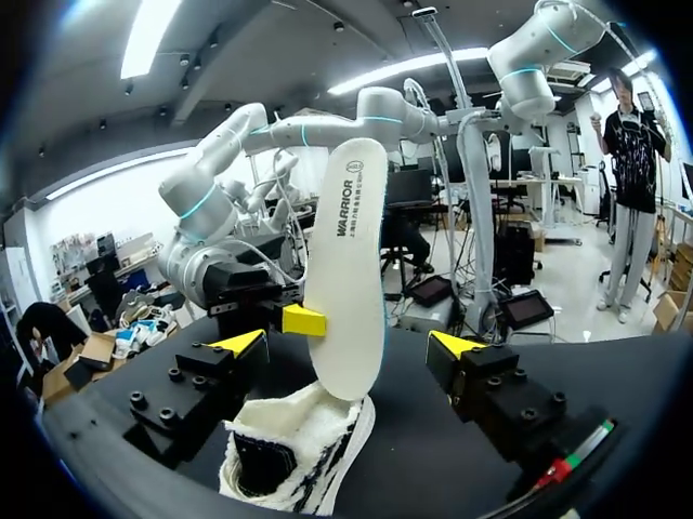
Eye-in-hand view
The camera's distance to point (x=418, y=195) is greater than its distance to point (x=353, y=157) by 1285 millimetres.
The camera's distance to point (x=457, y=189) is greater than its distance to point (x=401, y=350) by 1004 millimetres.
The camera's distance to point (x=192, y=88) is greater than its distance to point (x=186, y=361) by 1979 millimetres.
A straight line from point (x=457, y=189) to point (x=186, y=361) would be 1532 millimetres long.
The camera sees point (x=528, y=333) at a depth of 710 millimetres.
Straight-line distance, point (x=418, y=195) to point (x=353, y=157): 1405 millimetres.
